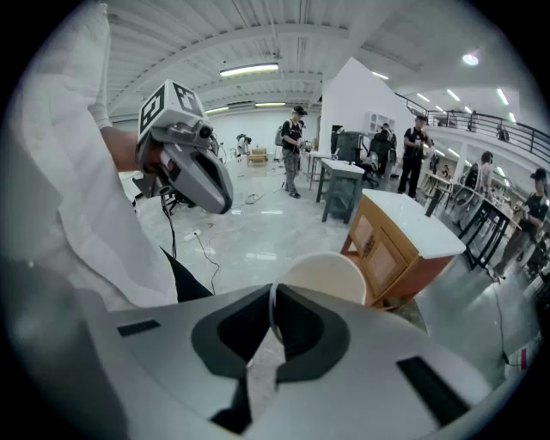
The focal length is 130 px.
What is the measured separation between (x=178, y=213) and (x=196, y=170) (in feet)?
8.205

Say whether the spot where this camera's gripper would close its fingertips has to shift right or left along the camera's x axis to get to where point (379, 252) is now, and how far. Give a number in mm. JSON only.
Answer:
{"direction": "right", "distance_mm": 563}

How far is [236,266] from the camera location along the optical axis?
46.29 inches

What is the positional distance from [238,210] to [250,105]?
515.8 cm

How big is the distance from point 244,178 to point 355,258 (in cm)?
341.9

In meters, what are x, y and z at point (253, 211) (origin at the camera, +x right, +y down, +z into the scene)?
(-0.363, -0.128, 2.028)

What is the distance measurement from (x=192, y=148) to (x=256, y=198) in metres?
2.323

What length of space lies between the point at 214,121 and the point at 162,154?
7112mm

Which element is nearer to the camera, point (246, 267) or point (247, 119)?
point (246, 267)

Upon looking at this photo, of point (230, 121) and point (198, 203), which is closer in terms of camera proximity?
point (198, 203)

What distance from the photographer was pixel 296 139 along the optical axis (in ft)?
6.565

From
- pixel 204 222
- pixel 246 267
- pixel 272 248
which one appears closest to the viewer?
pixel 246 267

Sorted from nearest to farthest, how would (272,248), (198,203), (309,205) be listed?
(198,203) < (272,248) < (309,205)

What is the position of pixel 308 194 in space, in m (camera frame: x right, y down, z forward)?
(0.667, -0.527, 2.629)

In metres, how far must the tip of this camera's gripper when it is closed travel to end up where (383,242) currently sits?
0.724

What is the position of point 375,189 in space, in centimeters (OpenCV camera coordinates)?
(202.5, -62.3, 224.1)

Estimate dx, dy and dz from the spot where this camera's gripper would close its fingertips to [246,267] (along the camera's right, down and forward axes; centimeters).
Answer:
(-27.5, 40.0, 106.5)

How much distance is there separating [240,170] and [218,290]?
3.714 meters

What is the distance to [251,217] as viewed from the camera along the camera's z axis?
6.178ft

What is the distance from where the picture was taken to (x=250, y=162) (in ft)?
18.016

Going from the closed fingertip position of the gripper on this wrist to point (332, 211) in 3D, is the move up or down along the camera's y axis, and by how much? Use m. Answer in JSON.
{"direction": "up", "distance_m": 0.164}

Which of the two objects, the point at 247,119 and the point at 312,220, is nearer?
the point at 312,220

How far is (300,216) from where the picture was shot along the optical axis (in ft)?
6.321

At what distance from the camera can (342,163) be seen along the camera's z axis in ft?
5.481

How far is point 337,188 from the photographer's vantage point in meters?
1.711

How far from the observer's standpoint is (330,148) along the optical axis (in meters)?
2.903

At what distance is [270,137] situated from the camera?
522.5 centimetres
